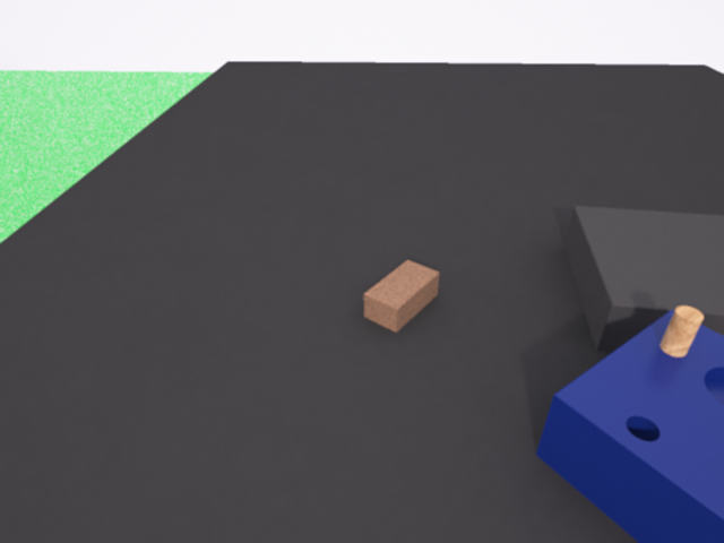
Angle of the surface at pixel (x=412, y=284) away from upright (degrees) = 89
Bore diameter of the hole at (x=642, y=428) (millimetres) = 14
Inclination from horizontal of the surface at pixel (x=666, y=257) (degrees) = 0
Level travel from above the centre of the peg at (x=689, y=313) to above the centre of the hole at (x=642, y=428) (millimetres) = 67
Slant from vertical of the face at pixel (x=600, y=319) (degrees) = 0
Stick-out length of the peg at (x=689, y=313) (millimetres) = 25
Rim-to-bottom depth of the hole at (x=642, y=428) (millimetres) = 13
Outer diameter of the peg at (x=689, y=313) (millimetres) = 13
